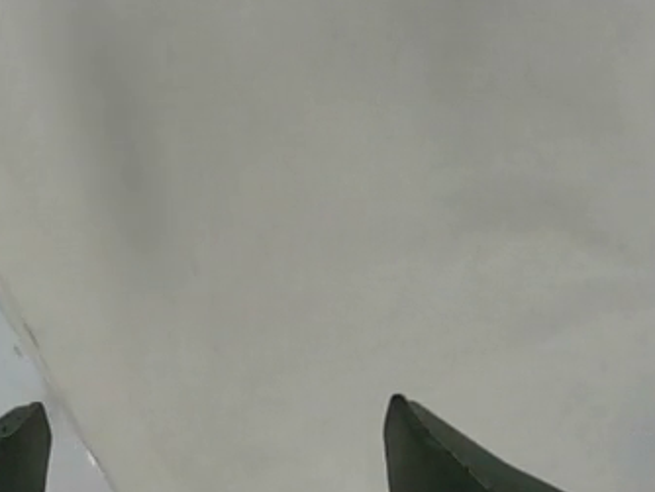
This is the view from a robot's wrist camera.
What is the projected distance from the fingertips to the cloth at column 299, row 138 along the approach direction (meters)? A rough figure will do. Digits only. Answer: 0.13
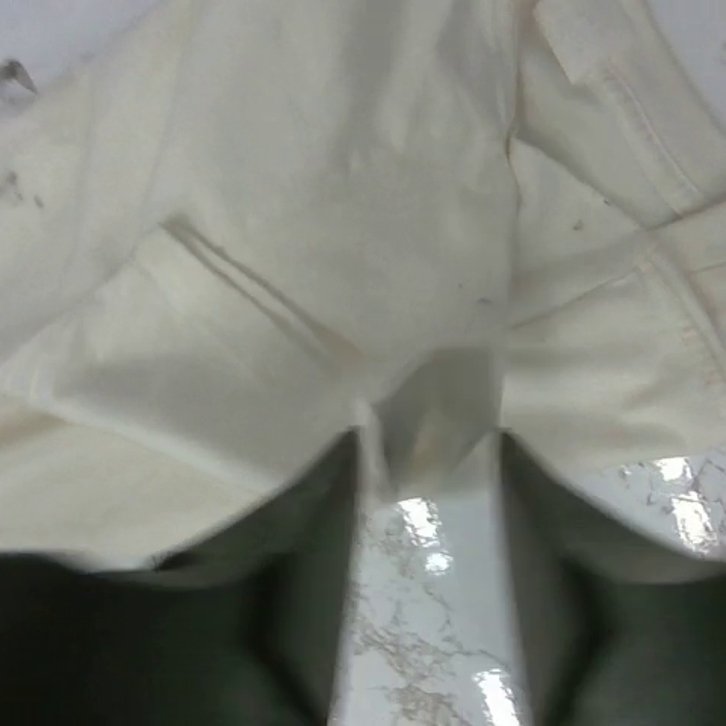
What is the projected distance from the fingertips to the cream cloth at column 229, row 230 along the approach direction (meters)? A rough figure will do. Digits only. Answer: 0.11
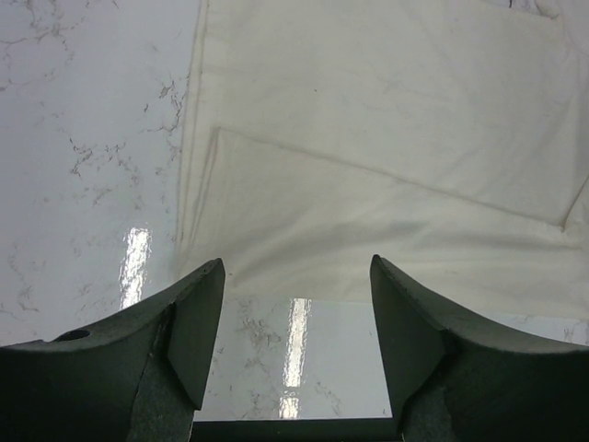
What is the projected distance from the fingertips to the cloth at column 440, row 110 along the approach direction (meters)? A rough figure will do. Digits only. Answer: 0.26
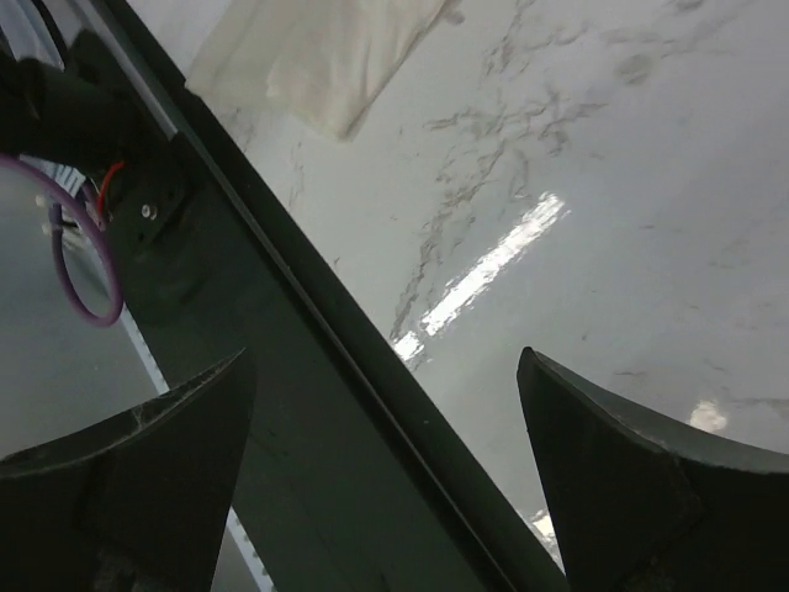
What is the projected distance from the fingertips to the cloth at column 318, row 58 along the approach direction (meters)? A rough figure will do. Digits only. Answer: 0.21
